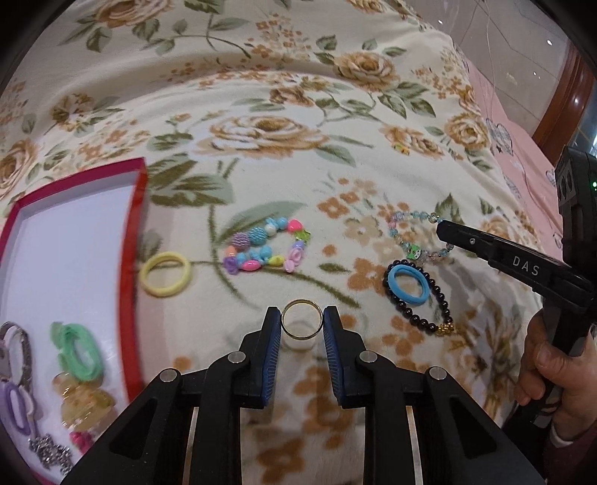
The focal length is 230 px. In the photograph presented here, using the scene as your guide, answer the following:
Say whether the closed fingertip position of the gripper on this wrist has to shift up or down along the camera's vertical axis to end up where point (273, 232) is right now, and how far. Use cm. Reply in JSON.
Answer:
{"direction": "up", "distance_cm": 5.3}

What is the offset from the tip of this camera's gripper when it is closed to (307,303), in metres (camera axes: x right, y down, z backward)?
(0.004, -0.003, -0.020)

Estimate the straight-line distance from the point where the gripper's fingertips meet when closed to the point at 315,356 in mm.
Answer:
28

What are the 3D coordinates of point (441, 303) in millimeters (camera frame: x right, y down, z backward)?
(118, 41, -166)

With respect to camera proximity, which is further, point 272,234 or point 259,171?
point 259,171

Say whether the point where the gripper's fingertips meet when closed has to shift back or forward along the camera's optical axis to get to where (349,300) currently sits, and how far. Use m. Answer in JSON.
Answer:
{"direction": "forward", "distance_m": 0.028}

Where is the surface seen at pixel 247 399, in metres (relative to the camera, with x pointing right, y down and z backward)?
(-0.019, 0.049, -0.066)

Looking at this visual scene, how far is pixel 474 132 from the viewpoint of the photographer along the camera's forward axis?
0.42 m

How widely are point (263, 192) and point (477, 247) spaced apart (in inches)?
7.48

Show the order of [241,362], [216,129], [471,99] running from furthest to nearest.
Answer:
[471,99] → [216,129] → [241,362]

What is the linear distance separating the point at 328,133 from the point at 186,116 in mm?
211

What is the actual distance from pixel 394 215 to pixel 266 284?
0.15 m

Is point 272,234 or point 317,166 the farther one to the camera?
point 317,166

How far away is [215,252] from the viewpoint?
0.16 metres

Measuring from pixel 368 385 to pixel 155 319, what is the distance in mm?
131

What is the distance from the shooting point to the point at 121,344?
8.9cm

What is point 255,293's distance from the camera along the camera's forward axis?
0.15m

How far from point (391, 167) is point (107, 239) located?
325 millimetres

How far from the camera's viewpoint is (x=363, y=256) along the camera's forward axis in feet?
0.61

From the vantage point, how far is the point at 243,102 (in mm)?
307

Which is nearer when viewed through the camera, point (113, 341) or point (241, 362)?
point (241, 362)

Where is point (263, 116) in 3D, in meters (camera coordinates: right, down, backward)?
(-0.055, -0.199, -0.284)

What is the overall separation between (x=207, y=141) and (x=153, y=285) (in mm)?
186

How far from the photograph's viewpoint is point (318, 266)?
171mm

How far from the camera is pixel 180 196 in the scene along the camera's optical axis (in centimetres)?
19.0

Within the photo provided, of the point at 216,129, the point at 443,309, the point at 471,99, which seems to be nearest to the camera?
the point at 443,309

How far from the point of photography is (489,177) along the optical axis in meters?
0.40
